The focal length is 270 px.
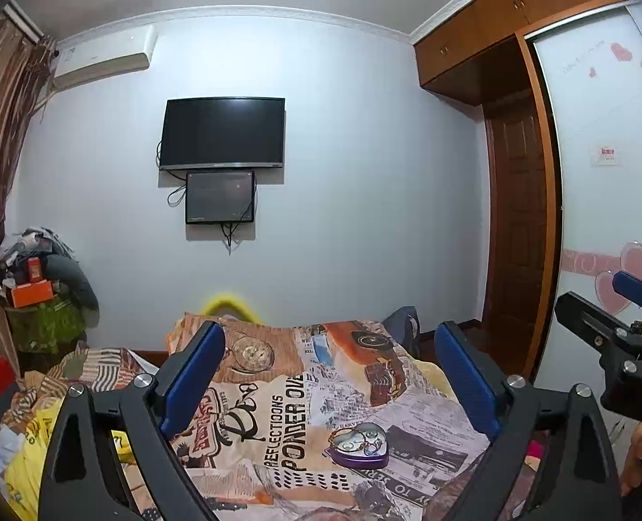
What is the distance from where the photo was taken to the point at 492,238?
1948 mm

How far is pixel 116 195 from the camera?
1.264 meters

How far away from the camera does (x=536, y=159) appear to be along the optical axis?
1413 millimetres

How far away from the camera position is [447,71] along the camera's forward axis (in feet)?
4.541

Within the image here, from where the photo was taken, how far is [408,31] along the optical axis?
151.7cm

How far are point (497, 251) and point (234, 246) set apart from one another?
78.52 inches

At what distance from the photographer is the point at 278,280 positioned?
1.620 m

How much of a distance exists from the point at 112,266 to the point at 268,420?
1.471 metres

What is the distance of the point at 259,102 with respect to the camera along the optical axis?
1.370 meters

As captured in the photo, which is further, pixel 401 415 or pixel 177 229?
pixel 177 229

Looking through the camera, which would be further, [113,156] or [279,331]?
[113,156]

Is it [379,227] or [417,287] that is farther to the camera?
[417,287]

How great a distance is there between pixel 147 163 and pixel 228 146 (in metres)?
0.525

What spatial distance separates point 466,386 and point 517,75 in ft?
6.920

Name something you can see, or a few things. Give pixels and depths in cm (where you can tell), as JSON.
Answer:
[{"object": "big TV", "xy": [222, 132], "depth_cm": 133.9}, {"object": "smaller screen", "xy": [219, 196], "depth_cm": 139.1}, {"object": "white air conditioner", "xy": [103, 59]}, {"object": "heart-shaped tin", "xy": [358, 446], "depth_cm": 38.2}, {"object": "brown wooden door", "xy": [517, 211], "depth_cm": 166.6}, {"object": "soft blanket", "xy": [285, 405], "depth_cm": 51.5}]

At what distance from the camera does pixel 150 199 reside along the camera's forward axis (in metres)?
1.340

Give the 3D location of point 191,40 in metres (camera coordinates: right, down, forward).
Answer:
(-0.892, -1.454, 1.215)

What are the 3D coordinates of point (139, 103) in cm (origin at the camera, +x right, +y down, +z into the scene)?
(-115.2, -96.2, 120.7)
